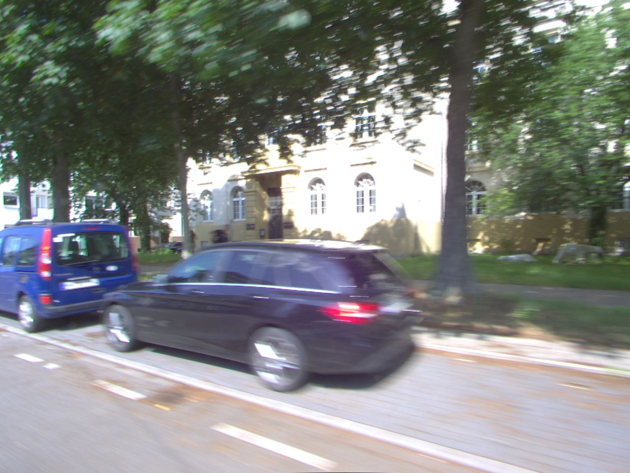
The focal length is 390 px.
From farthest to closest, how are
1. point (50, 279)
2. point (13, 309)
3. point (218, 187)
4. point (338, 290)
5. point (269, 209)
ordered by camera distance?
point (218, 187) > point (269, 209) > point (13, 309) > point (50, 279) > point (338, 290)

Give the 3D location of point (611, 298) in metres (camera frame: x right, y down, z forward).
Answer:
(6.07, 1.21, 7.53)

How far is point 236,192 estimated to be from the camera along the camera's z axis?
2833 centimetres

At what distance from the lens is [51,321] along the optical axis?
7318 millimetres

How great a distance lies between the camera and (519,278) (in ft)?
35.2

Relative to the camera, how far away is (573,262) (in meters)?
16.0

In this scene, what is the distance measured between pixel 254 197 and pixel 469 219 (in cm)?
2044

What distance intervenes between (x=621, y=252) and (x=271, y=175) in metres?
20.8

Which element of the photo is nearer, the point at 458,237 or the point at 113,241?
the point at 458,237

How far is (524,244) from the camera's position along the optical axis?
73.8 feet

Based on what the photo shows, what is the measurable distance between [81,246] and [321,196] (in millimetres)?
16465

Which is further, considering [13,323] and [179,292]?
[13,323]

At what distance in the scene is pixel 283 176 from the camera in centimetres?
2472

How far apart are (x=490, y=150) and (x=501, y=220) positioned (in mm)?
14877

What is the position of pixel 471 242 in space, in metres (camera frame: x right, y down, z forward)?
(2.86, 0.10, 6.85)

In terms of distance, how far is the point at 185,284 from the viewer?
4900 millimetres

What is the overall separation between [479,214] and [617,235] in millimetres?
7386

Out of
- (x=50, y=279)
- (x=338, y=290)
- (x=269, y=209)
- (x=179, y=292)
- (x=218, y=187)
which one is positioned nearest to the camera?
(x=338, y=290)

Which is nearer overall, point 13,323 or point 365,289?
point 365,289

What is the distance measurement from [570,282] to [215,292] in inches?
348

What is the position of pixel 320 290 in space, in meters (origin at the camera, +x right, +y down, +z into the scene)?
(0.05, 0.50, 3.74)

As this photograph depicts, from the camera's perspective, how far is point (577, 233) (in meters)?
20.9

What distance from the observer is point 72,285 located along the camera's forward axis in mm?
6821
